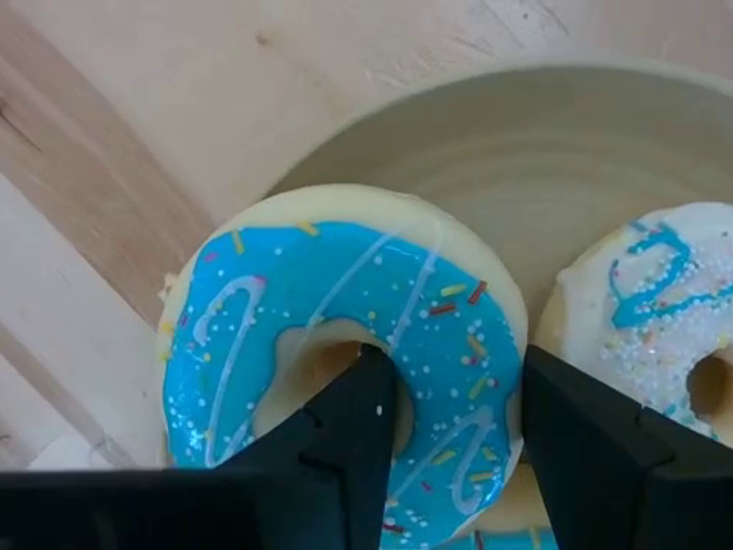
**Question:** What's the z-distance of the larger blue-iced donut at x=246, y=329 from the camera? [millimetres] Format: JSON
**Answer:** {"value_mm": 92}

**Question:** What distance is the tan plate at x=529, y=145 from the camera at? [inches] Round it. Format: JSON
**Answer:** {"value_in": 5}

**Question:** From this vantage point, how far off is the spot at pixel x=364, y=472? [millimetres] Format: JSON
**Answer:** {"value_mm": 71}

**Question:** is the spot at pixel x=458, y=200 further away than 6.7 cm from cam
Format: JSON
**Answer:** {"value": true}

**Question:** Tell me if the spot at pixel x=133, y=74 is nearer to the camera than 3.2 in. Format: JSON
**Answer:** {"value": false}

